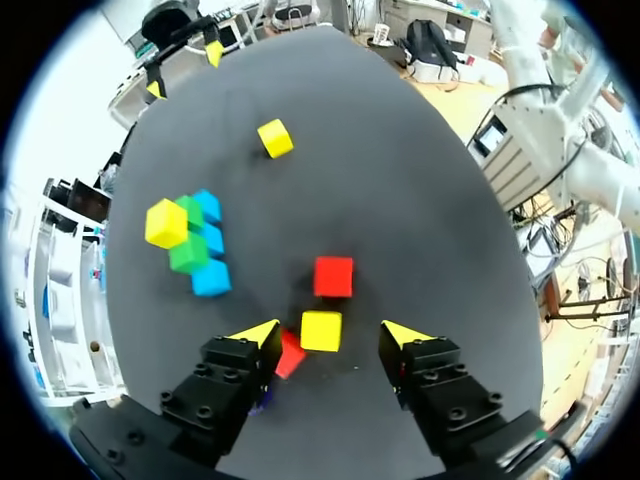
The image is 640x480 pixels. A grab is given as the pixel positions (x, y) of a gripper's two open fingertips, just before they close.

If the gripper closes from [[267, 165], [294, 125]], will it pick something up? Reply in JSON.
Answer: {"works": true}

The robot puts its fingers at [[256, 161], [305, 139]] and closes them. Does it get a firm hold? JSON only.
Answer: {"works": true}

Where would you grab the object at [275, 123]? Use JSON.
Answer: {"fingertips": [[259, 152], [295, 134]]}

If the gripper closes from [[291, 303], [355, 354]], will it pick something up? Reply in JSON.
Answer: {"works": true}

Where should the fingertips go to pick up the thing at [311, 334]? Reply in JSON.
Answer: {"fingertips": [[297, 291], [350, 363]]}

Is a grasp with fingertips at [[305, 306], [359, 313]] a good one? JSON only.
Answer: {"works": false, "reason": "slips"}

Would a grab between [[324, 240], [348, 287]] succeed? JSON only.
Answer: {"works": false, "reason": "finger_hits_object"}

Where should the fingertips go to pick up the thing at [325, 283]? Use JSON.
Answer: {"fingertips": [[308, 279], [362, 279]]}

